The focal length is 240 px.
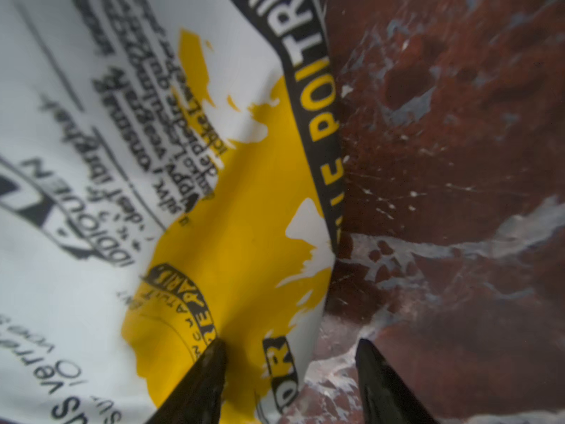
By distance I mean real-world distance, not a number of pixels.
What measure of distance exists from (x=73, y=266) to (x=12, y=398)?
63mm

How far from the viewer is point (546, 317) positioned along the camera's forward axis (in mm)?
90

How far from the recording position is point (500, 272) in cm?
9.1

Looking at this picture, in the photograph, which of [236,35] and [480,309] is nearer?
[236,35]

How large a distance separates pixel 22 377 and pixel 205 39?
0.12 metres

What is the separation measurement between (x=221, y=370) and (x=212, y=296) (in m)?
0.03

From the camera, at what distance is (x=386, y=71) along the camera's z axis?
0.09 meters

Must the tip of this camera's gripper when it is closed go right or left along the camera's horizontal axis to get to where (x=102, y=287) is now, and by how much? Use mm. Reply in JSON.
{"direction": "left", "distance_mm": 55}

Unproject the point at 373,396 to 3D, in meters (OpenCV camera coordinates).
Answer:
(0.029, 0.056, 0.076)

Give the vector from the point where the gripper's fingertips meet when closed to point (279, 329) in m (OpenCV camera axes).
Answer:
(-0.002, -0.013, -0.012)

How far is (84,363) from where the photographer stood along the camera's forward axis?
85 mm

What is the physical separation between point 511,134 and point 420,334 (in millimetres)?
82

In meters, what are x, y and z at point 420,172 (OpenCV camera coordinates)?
(0.054, -0.014, 0.092)

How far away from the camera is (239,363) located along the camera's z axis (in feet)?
0.29

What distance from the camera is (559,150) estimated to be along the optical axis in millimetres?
80

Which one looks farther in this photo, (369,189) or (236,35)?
(369,189)

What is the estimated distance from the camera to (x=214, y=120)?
0.239 feet

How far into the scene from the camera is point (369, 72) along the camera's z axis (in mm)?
90

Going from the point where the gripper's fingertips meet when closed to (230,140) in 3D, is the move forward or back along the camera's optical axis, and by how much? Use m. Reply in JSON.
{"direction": "back", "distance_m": 0.020}

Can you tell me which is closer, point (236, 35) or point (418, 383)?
point (236, 35)

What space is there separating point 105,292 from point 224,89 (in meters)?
0.07

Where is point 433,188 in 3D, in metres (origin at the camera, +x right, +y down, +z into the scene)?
(0.059, -0.008, 0.092)

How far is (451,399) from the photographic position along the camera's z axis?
0.347ft

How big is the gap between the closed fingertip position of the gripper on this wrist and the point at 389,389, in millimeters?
41
